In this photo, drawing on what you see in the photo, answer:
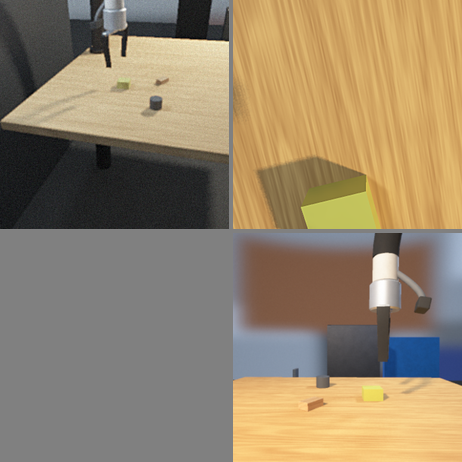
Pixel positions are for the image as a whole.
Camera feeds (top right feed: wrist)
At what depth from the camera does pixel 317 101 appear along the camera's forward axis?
0.198 meters

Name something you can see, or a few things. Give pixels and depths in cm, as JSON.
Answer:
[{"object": "block", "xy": [342, 221], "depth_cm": 18.4}]

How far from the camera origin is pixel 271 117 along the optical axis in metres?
0.202

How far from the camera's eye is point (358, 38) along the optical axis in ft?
0.619

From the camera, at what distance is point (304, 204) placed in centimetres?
18.6

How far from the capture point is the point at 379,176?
8.07 inches

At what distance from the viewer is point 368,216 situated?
0.182 meters

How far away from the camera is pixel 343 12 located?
187mm

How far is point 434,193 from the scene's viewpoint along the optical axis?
0.671 ft
